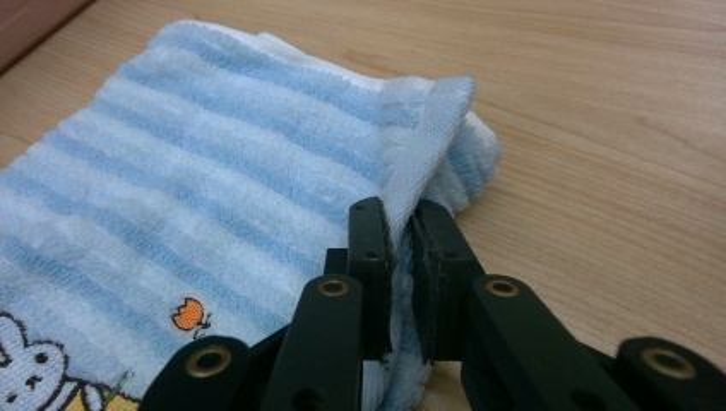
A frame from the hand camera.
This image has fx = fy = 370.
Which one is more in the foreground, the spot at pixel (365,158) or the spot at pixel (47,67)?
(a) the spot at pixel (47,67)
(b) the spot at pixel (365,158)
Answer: (b)
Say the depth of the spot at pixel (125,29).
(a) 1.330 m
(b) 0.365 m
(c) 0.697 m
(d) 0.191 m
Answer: (d)
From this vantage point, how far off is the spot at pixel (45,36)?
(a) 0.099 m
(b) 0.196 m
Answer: (b)
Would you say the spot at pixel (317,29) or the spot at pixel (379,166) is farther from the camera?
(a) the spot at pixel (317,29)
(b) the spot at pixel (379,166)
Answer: (a)
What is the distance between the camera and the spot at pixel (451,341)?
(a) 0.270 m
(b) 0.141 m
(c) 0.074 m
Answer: (c)
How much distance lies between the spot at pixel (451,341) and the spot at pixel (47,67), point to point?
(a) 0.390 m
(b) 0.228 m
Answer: (b)
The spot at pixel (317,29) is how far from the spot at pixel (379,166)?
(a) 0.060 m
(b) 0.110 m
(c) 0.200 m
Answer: (b)
